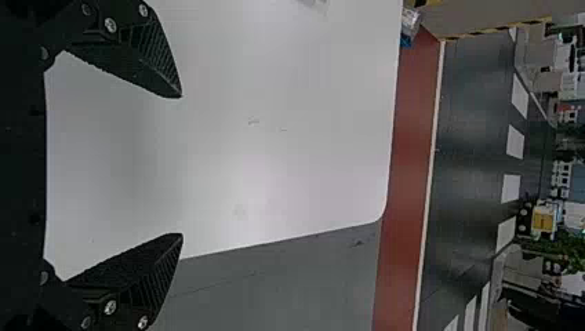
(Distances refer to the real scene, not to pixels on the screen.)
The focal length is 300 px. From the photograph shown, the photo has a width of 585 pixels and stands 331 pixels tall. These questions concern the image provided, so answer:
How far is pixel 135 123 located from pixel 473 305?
5.484 metres

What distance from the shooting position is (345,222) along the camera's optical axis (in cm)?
46.9

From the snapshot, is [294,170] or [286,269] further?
[286,269]

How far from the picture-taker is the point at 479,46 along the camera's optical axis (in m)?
3.732

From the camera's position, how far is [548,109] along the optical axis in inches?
354.47

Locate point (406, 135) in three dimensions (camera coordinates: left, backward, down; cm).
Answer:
(-88.5, -242.2, -23.0)

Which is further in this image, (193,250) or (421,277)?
(421,277)

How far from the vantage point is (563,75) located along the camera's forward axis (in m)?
6.398

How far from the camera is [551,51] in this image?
535.7 cm

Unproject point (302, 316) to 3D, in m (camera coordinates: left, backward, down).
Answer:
(-0.033, -1.678, 0.858)

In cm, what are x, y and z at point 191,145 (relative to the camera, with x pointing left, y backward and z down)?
(9.9, -28.0, -1.8)

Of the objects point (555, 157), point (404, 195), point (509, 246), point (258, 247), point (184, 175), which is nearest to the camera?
point (184, 175)

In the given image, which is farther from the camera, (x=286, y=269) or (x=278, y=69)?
(x=286, y=269)

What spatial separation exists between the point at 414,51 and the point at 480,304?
4452mm

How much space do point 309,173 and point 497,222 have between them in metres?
6.106

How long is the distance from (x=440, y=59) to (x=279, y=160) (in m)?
3.015

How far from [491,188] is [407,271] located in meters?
3.088

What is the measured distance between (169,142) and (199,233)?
0.094m

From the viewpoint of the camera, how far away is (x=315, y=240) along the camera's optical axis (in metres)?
1.704

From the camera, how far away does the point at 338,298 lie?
1913 millimetres

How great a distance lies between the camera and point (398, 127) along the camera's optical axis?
2320mm

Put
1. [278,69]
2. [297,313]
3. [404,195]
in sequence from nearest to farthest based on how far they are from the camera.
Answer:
[278,69] → [297,313] → [404,195]

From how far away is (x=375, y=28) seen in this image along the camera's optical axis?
491 millimetres
